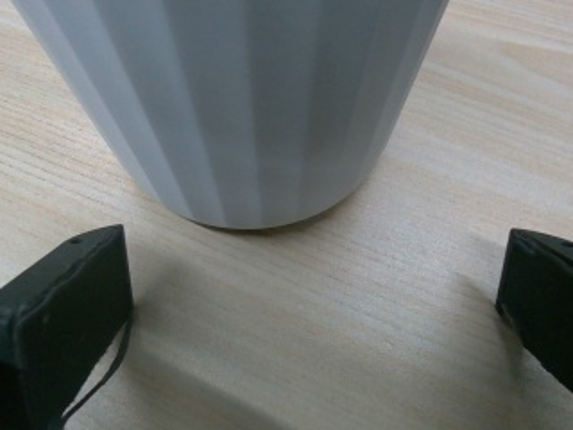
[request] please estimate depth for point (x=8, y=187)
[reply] 4.6 inches
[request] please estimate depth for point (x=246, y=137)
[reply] 2.7 inches
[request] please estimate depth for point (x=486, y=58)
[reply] 5.7 inches
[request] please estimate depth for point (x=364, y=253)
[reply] 4.3 inches
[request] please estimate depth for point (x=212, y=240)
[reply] 4.3 inches
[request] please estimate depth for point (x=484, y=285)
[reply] 4.2 inches
